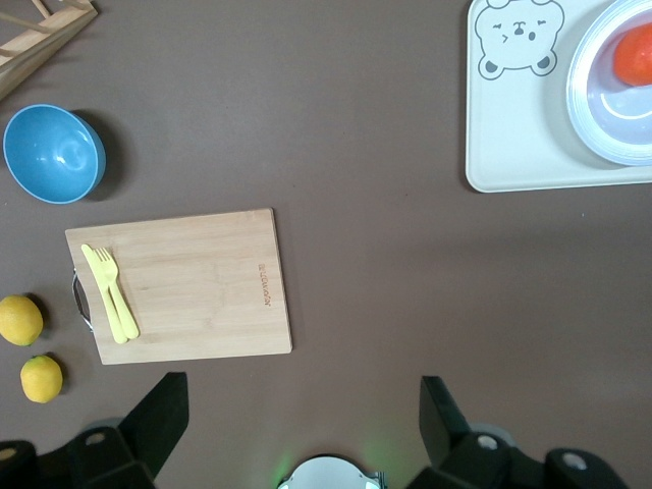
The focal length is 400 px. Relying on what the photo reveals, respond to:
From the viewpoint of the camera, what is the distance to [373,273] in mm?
621

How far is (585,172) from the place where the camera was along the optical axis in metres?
0.564

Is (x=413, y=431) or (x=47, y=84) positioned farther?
(x=413, y=431)

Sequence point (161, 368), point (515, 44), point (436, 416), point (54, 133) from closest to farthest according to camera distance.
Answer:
1. point (436, 416)
2. point (515, 44)
3. point (54, 133)
4. point (161, 368)

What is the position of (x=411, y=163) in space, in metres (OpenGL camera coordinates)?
(0.120, 0.125, -0.576)

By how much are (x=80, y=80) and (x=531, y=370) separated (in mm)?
830

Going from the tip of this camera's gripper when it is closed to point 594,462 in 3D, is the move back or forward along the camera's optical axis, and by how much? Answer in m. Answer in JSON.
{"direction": "back", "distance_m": 0.069}

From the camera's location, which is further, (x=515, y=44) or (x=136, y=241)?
(x=136, y=241)

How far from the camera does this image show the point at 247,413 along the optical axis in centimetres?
69.7

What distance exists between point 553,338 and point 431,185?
1.055ft

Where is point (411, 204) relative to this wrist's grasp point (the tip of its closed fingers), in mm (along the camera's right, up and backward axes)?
(133, 129, -427)

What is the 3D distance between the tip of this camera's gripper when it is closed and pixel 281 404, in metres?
0.570

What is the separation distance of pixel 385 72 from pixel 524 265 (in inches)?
13.94

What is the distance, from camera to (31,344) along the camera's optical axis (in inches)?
26.92

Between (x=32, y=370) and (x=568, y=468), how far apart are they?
0.802 m

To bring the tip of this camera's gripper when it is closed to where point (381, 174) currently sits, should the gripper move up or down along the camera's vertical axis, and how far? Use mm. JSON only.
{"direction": "up", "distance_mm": 172}

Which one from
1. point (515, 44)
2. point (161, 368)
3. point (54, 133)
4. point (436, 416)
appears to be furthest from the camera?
point (161, 368)

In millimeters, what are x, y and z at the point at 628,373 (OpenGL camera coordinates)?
(489, -204, -641)

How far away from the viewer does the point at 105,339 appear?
660mm

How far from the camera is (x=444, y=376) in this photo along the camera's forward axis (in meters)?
0.660

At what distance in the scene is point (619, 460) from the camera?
0.683 metres

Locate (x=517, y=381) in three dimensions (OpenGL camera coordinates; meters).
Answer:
(0.314, -0.221, -0.655)

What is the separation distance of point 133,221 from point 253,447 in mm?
450

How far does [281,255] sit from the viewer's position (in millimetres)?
620

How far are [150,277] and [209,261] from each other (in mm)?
102

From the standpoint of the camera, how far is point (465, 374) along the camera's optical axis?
0.657 metres

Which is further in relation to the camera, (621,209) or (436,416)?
(621,209)
